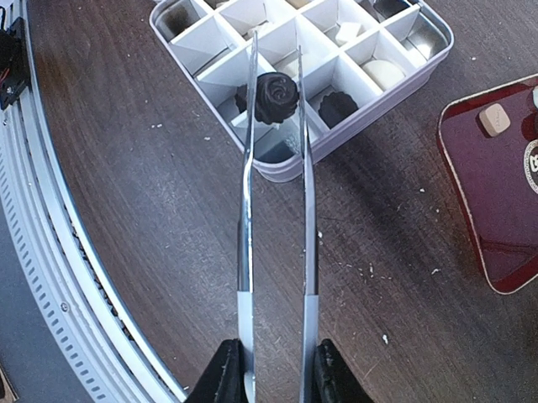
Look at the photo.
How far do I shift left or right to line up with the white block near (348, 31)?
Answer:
Right: 0.055 m
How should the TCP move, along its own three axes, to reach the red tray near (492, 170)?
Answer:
Right: 0.190 m, up: 0.031 m, forward: 0.130 m
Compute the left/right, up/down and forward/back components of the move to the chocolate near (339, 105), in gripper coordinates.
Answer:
Right: 0.046 m, up: 0.071 m, forward: 0.143 m
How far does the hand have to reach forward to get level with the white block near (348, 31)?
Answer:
0.159 m
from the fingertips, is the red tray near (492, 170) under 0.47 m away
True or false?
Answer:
True
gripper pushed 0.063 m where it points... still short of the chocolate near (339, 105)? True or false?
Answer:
True
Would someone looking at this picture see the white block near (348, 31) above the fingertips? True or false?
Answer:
True
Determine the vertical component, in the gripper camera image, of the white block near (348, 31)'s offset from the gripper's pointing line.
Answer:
Up: 0.129 m
